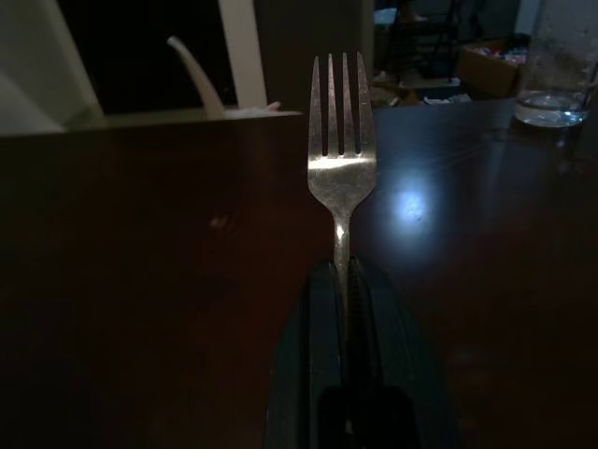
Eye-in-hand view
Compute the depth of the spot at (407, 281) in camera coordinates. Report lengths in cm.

25.8

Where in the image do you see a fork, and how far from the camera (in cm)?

(342, 178), 12.6 cm

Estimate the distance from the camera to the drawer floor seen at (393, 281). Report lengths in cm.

not in view

